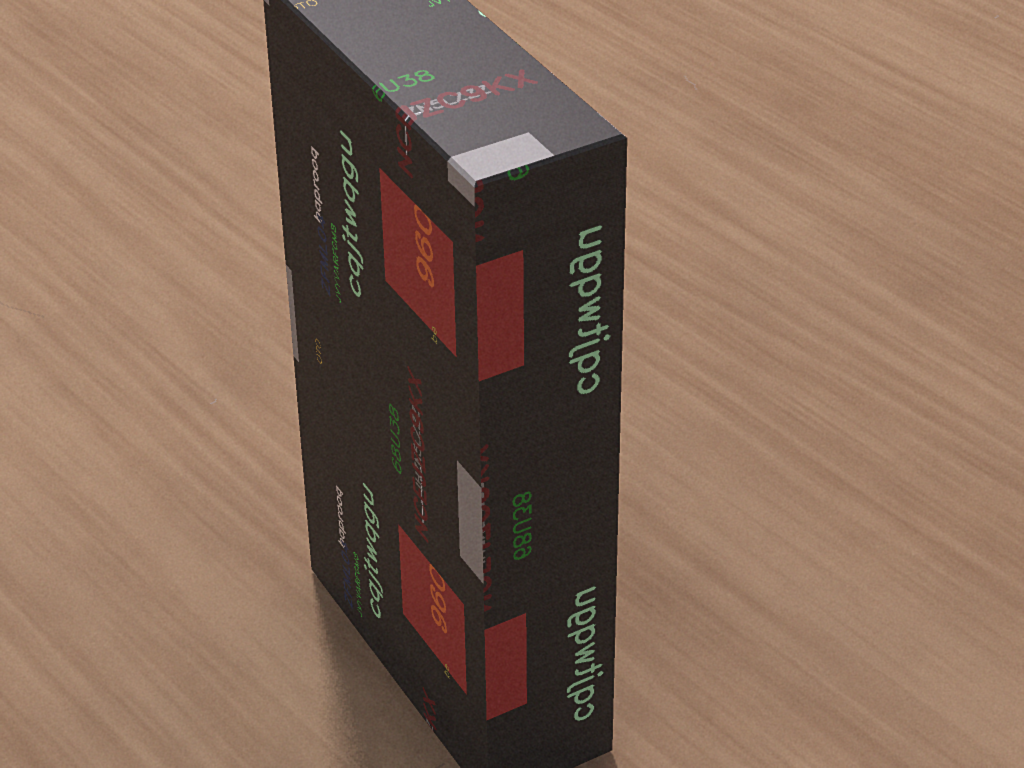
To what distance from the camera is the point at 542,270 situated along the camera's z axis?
0.475 metres

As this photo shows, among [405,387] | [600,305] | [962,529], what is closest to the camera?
[600,305]

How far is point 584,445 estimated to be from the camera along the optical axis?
51.0 centimetres

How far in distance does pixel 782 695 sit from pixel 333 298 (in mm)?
155

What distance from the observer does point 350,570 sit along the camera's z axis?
0.599 metres

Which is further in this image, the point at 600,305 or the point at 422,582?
the point at 422,582

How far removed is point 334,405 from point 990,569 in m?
0.187

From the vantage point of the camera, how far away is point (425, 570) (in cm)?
54.9

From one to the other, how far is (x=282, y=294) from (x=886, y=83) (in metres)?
0.239

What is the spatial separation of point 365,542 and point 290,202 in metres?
0.089

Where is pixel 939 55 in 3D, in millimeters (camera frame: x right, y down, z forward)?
(154, -118, 842)

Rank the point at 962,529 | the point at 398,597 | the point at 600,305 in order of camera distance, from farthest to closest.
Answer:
the point at 962,529
the point at 398,597
the point at 600,305

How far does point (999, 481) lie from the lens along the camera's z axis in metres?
0.656

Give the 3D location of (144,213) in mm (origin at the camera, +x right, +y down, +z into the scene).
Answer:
(-121, -56, 766)

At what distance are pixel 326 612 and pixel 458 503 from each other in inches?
4.46

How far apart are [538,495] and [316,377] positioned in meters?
0.086

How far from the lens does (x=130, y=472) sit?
0.663 metres

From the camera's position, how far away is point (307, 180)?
534 mm

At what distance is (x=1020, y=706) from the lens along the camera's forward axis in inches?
23.13

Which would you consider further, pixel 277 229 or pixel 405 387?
pixel 277 229

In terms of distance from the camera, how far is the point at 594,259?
1.577 feet

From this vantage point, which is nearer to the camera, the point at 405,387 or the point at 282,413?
the point at 405,387

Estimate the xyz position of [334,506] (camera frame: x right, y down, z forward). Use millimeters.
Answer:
(-45, 31, 594)
